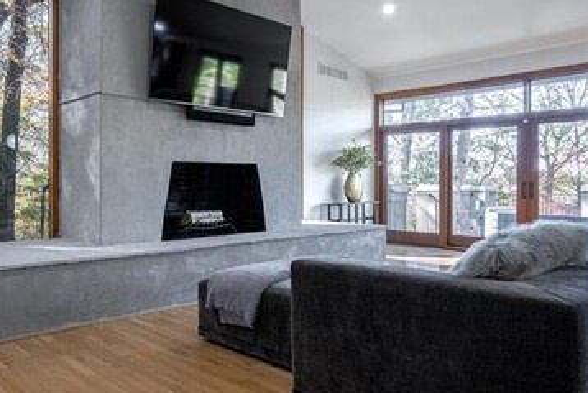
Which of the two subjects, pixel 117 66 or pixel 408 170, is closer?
pixel 117 66

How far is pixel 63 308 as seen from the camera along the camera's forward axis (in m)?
3.33

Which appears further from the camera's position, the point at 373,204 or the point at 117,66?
the point at 373,204

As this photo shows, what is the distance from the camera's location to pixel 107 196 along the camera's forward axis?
3968mm

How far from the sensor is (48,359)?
2776mm

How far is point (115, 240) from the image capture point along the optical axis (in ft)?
13.2

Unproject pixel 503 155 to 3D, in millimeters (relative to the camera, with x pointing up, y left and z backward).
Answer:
(586, -2915, -7454)

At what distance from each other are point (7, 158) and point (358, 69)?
5728 millimetres

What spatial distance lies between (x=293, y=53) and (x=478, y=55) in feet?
10.3

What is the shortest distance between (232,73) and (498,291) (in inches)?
143

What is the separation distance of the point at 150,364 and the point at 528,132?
20.4ft

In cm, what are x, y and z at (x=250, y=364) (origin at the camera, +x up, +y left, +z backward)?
(-95, 26, -284)

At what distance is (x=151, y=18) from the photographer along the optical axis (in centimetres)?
425

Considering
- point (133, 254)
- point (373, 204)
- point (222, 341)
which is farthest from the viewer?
point (373, 204)

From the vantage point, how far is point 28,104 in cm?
426

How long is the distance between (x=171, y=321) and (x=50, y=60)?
2682 mm

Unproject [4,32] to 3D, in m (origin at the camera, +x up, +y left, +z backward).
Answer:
(1.46, 2.58, -4.13)

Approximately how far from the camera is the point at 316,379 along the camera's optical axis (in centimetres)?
219

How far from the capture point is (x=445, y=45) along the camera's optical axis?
727cm

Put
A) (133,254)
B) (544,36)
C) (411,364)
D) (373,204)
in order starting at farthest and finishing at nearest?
(373,204) > (544,36) > (133,254) > (411,364)

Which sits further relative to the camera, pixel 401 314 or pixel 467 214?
pixel 467 214

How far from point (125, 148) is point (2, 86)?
4.18ft

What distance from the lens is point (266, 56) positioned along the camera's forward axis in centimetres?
513
